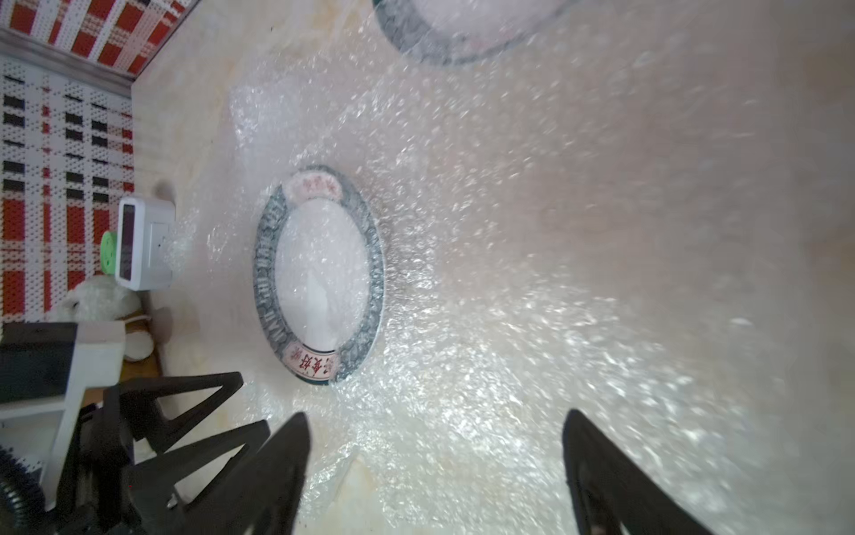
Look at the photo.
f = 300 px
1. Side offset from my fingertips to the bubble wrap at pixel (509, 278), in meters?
0.054 meters to the right to line up with the bubble wrap at pixel (509, 278).
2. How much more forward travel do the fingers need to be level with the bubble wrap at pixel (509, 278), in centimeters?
Roughly 11.7 centimeters.
